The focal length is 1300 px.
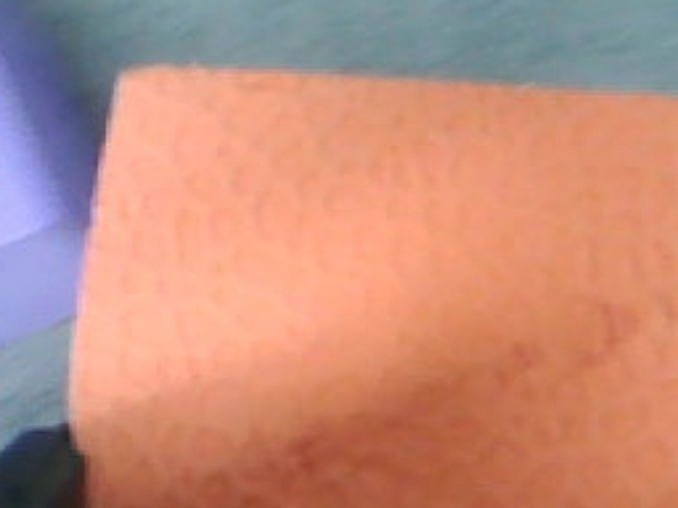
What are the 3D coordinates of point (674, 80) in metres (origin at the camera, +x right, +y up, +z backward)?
(0.068, 0.035, -0.262)

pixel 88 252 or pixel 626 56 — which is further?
pixel 626 56

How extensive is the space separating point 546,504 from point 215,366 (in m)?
0.030

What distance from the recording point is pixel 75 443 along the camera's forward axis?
0.110 metres

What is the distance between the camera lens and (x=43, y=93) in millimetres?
239

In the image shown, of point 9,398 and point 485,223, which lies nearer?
point 485,223

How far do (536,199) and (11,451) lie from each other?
0.160ft

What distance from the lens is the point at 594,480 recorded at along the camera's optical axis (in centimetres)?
10.5

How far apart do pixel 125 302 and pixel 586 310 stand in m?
0.039

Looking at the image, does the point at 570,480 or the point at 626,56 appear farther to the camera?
the point at 626,56

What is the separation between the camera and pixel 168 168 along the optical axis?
11.4 cm

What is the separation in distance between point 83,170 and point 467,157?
0.142 meters

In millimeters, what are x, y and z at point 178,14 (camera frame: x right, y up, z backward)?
(-34, 50, -272)

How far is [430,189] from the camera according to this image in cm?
11.1

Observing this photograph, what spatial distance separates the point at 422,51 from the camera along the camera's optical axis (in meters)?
0.267

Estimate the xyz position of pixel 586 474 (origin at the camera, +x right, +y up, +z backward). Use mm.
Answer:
(20, -18, -105)

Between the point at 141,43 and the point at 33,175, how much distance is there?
74 mm

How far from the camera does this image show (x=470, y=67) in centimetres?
26.6

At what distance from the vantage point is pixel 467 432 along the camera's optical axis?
10.7cm

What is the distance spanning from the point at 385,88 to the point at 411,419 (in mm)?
29

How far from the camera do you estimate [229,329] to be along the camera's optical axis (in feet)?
0.361
